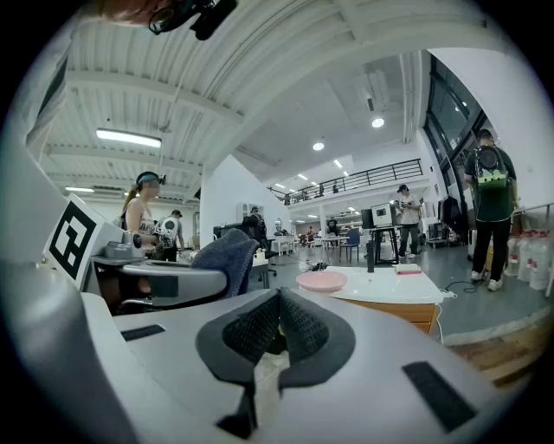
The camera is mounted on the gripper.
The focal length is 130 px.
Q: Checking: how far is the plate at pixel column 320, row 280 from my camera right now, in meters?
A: 0.67 meters, roughly.
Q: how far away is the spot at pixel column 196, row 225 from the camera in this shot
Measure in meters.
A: The spot at pixel column 196, row 225 sits about 4.12 meters away.
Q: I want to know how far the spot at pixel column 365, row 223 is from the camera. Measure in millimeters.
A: 2672 millimeters, roughly.
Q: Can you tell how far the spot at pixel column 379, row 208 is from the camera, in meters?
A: It's 2.29 meters away.
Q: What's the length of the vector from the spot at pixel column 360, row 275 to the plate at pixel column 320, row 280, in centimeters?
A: I get 26 centimeters.
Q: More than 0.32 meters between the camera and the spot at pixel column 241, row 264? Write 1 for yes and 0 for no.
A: 0
